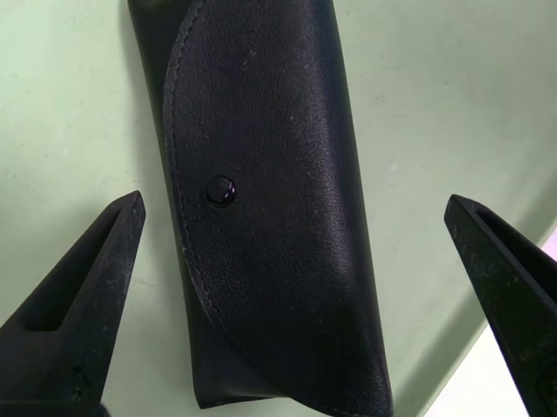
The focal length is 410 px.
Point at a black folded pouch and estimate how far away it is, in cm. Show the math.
Pixel: (270, 198)
Edges: (174, 221), (361, 190)
Apparent span = √((361 - 174)² + (221 - 190)²) = 190 px
Physical span ≈ 6.4 cm
Distance = focal length · physical span / apparent span = 410 · 6.4 / 190 = 13.8 cm
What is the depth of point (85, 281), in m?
0.084
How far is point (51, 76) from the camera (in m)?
0.156
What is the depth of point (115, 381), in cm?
16.1
